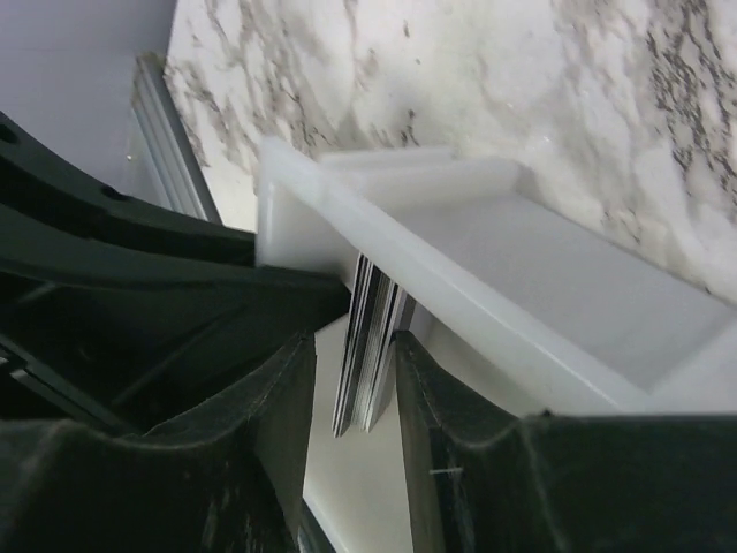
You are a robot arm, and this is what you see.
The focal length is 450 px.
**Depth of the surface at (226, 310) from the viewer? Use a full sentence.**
Relative to the camera, the surface at (226, 310) sits at a depth of 0.140 m.

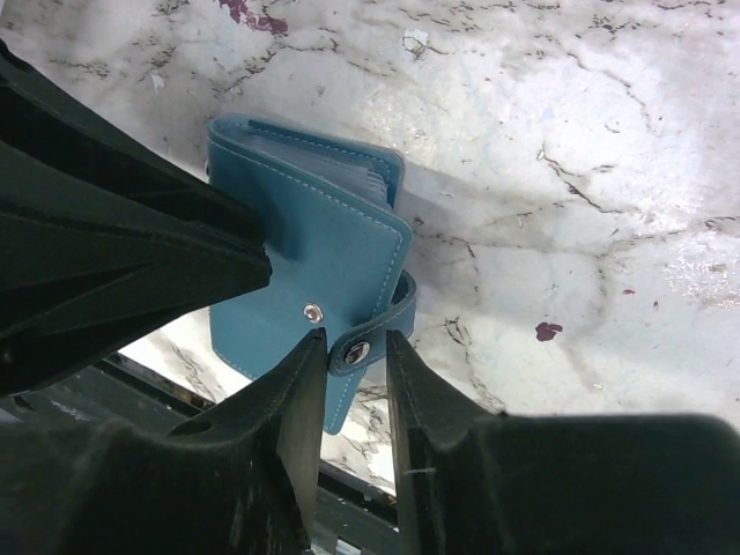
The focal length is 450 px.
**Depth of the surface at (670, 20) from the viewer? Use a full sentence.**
Relative to the camera, the surface at (670, 20) sits at a depth of 0.108 m.

